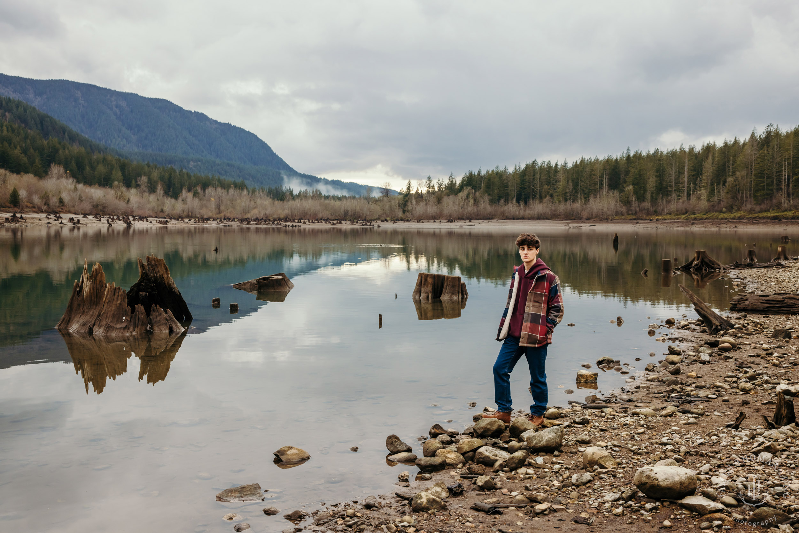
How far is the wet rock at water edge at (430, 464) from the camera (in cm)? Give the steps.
Opposite edges: (416, 465), (446, 463)
True span ≈ 37.5 cm
Span in the image = √((446 - 416)² + (465 - 463)²) = 30 px
Focal length ≈ 550 px
Depth = focal length · true span / span in the image = 550 · 37.5 / 30 = 687.5 cm
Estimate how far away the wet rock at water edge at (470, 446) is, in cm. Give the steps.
Opposite edges: (456, 450), (483, 441)
True span ≈ 36.5 cm
Span in the image = √((483 - 456)² + (450 - 441)²) = 28 px
Depth = focal length · true span / span in the image = 550 · 36.5 / 28 = 717.0 cm
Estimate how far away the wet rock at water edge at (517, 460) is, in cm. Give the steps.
Opposite edges: (505, 465), (528, 455)
True span ≈ 30.1 cm
Span in the image = √((528 - 505)² + (465 - 455)²) = 25 px
Depth = focal length · true span / span in the image = 550 · 30.1 / 25 = 662.2 cm
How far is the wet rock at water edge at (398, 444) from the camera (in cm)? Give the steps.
Opposite edges: (389, 435), (410, 452)
True span ≈ 36.9 cm
Span in the image = √((410 - 389)² + (452 - 435)²) = 27 px
Depth = focal length · true span / span in the image = 550 · 36.9 / 27 = 751.7 cm
